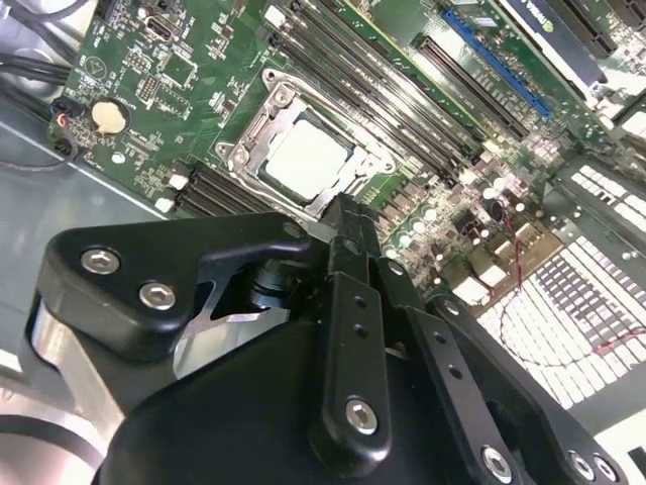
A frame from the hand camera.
Q: How far away does pixel [84, 383] sit from the point where this was shot?
A) 67 millimeters
B) 32 millimeters
C) 15 millimeters
A: A
Q: Which is further into the scene, pixel [57, 320] or pixel [171, 91]?
A) pixel [171, 91]
B) pixel [57, 320]
A: A
Q: how far away is pixel [350, 390] from the camera in this shot
A) 66 millimeters
B) 16 millimeters
C) 26 millimeters
D) 41 millimeters
A: A
